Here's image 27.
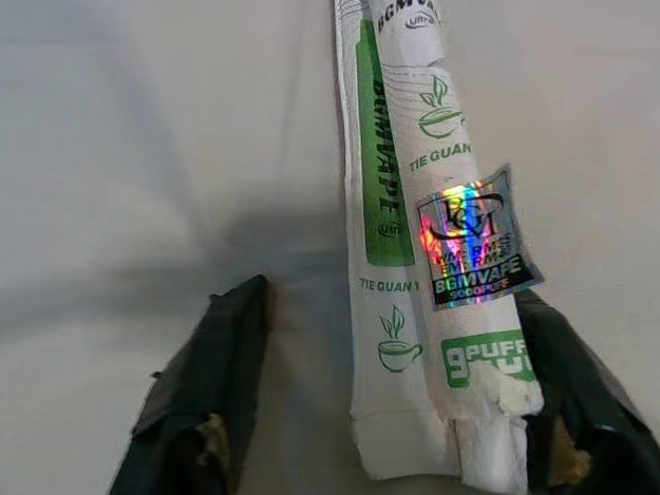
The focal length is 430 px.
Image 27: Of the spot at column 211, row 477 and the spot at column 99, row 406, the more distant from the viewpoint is the spot at column 99, row 406.
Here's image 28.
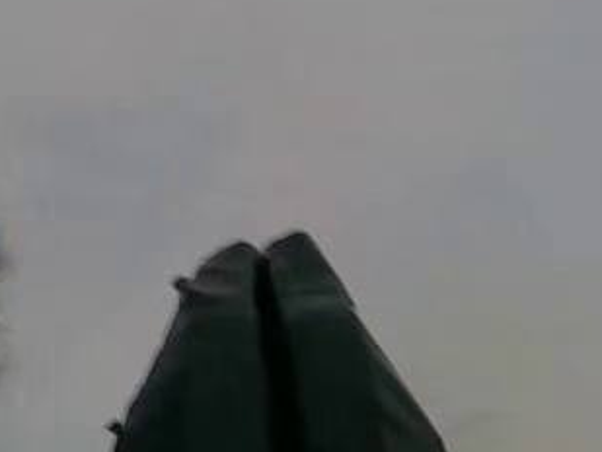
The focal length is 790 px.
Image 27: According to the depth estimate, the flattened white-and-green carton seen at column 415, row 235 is 8.3 cm from the camera.
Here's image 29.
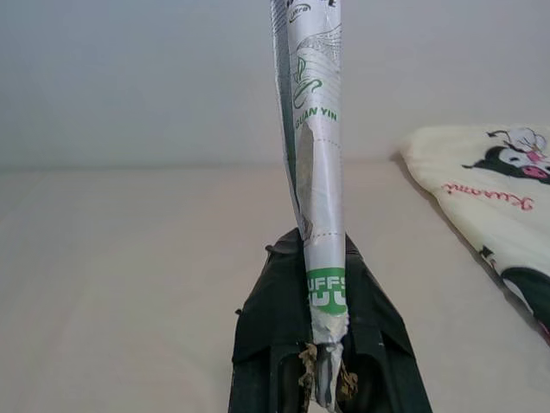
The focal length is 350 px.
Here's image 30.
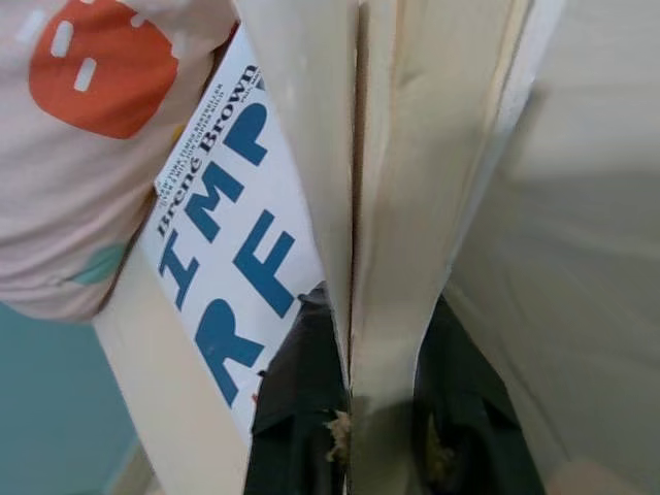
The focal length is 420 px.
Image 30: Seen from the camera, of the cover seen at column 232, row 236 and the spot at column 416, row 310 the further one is the cover seen at column 232, row 236.
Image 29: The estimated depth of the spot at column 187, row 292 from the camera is 52.8 cm.
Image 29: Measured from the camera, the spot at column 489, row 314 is 46.8 cm away.
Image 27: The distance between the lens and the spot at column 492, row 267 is 7.0 cm.
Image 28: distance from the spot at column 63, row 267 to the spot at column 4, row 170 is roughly 4.6 cm
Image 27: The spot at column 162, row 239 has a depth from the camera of 9.7 cm.
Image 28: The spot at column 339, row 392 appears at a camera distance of 7.4 cm.
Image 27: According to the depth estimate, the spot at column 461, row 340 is 7.2 cm from the camera.
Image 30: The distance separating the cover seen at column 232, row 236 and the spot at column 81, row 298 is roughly 23.5 cm.
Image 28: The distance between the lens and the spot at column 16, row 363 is 20.6 cm.
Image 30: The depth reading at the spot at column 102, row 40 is 23.9 cm.
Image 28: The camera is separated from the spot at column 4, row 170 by 24.1 cm.
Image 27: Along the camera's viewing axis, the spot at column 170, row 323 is 9.1 cm out.
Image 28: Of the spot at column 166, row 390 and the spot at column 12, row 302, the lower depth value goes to the spot at column 166, row 390.
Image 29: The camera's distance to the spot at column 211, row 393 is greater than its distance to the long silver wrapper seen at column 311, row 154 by 31.6 cm.
